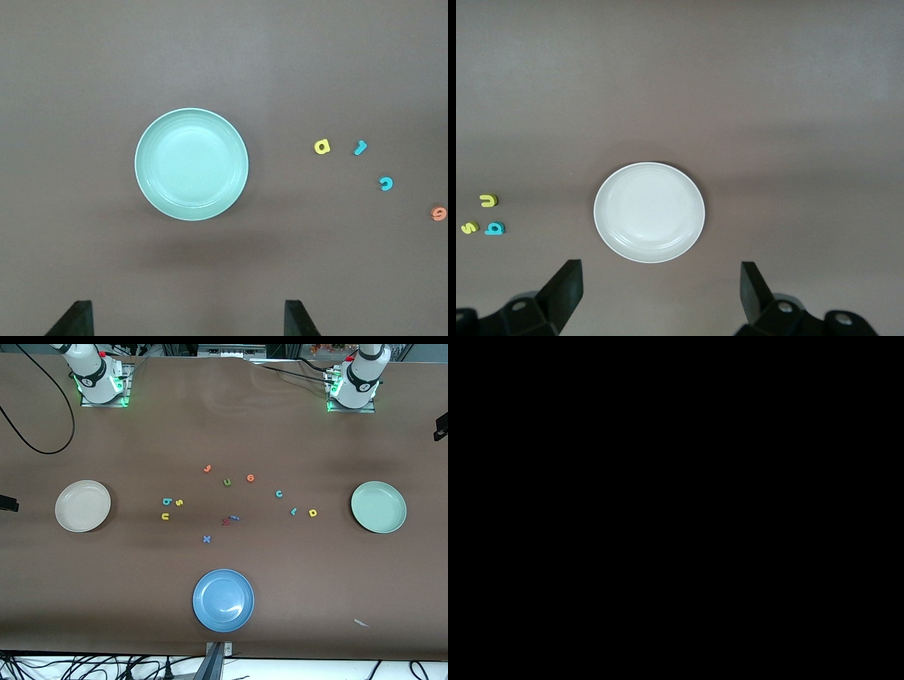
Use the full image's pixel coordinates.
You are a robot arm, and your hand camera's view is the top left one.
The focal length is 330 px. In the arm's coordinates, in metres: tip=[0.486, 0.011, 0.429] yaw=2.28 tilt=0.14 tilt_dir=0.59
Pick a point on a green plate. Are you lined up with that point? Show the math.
Green plate: at (192, 165)
Spot straight below the gripper: (208, 164)
Offset right in the picture ≈ -0.029 m
Offset up in the picture ≈ 0.000 m
Picture right, in the arm's axes = (cos(yaw), sin(yaw)) = (cos(2.28), sin(2.28)) = (-0.651, 0.759)
Picture up, in the arm's axes = (-sin(yaw), cos(yaw)) = (-0.759, -0.651)
Move = offset right × picture right + offset up × picture up = -0.029 × (-0.651, 0.759) + 0.000 × (-0.759, -0.651) = (0.019, -0.022) m
New position = tip + move = (0.486, 0.011) + (0.019, -0.022) = (0.505, -0.011) m
Distance to move = √(0.019² + (-0.022)²) = 0.029 m
Lined up (within 0.02 m)? 0.029 ≥ 0.02, so no
